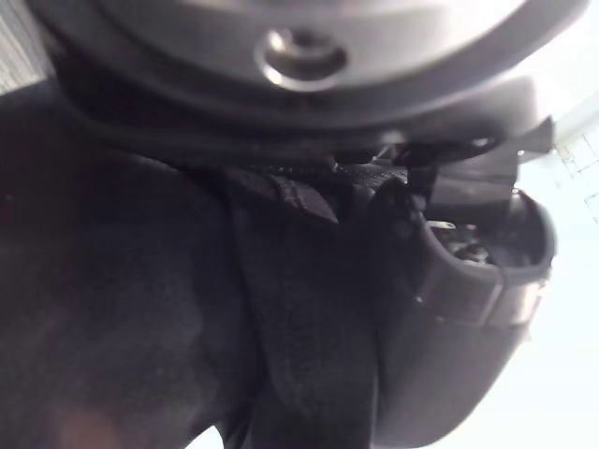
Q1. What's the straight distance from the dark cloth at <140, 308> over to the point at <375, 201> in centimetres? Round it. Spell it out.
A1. six centimetres

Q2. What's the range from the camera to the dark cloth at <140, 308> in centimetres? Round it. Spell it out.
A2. six centimetres

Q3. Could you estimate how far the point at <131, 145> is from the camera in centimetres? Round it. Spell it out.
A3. six centimetres

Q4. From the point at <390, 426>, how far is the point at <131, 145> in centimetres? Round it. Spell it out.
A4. nine centimetres

